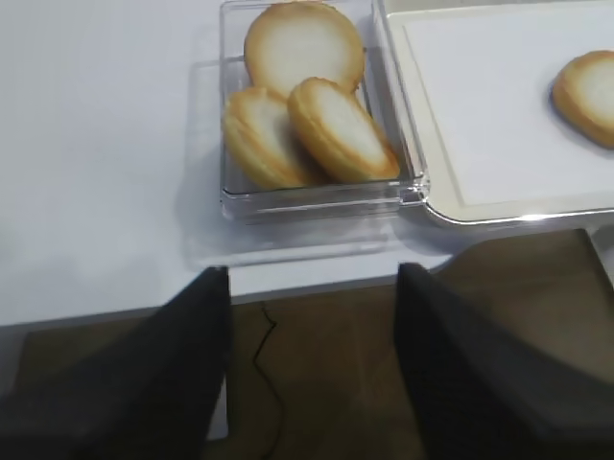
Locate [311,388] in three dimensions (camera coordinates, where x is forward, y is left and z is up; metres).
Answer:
(1.043, -0.007, -0.399)

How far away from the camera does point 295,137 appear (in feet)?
1.058

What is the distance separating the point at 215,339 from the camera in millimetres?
104

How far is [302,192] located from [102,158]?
177mm

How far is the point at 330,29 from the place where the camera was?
367mm

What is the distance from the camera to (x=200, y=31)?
0.436 metres

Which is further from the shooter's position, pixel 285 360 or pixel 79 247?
pixel 285 360

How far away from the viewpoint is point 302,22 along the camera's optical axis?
36.8cm

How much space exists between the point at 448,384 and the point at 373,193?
0.726 feet

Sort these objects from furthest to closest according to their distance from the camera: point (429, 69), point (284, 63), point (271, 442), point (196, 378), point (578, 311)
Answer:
point (578, 311), point (271, 442), point (429, 69), point (284, 63), point (196, 378)

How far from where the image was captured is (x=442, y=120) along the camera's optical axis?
15.04 inches

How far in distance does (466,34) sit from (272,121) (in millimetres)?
222

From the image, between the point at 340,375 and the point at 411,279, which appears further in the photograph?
the point at 340,375

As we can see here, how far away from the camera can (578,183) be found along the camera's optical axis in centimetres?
35.1

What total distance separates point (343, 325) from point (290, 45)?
0.853 m

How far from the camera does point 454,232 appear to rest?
0.330 metres

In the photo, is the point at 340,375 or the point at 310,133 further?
the point at 340,375

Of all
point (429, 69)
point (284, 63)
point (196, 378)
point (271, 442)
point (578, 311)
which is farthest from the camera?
point (578, 311)

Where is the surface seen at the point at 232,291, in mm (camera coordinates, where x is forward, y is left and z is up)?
(312, 50, -56)

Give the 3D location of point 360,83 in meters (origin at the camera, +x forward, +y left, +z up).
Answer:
(0.380, -0.042, 0.100)

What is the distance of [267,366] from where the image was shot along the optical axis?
1.068 m

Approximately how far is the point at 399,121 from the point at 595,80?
17.0cm

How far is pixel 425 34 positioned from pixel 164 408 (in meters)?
0.424
